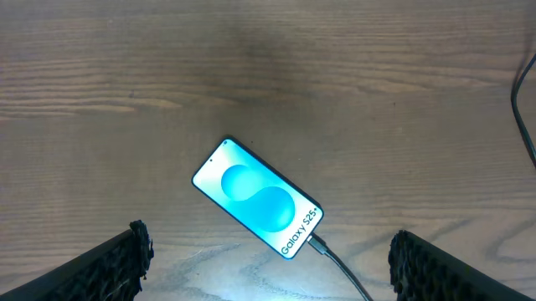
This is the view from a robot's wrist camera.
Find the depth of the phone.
33.4 cm
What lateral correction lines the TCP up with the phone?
2.1 cm left
